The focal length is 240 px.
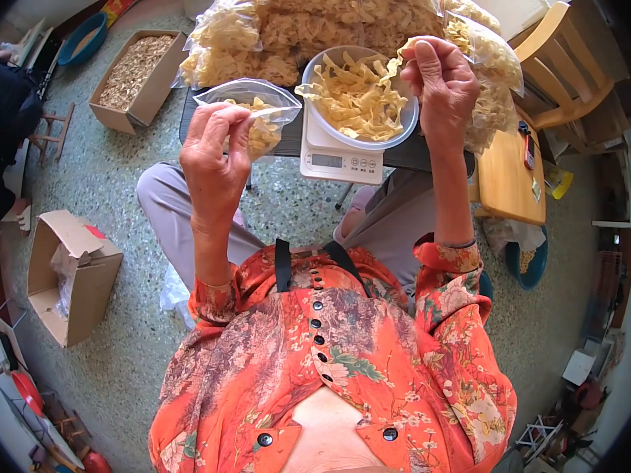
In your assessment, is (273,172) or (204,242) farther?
(273,172)

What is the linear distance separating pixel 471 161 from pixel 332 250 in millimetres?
389

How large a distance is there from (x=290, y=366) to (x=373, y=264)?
304 mm

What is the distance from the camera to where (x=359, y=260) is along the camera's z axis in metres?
0.49

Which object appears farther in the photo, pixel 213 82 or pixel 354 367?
pixel 213 82

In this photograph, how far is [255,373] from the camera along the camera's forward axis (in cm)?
23.0

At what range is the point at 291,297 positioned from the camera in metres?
0.32

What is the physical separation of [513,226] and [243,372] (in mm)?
1196

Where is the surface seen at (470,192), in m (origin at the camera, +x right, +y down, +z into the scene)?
(0.444, -0.123, 0.582)

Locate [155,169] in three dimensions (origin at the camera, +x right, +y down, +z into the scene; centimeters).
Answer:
(-32.3, -13.5, 40.0)

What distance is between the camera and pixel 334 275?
411 millimetres

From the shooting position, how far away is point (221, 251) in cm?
26.7

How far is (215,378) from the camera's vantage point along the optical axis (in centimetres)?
21.2

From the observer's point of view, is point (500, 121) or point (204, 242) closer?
point (204, 242)

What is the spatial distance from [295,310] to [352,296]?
0.270 feet

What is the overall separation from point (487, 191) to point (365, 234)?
15.18 inches

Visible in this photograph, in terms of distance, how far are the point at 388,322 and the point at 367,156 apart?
0.848ft

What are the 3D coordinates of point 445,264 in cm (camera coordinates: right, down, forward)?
(18.3, 4.0, 30.5)

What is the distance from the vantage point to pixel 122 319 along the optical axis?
0.83 meters

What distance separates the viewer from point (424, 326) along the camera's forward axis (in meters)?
0.30

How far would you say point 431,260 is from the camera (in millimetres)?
326

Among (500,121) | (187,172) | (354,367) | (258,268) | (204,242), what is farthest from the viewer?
(258,268)

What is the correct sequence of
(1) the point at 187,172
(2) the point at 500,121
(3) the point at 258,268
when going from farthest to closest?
(3) the point at 258,268, (2) the point at 500,121, (1) the point at 187,172
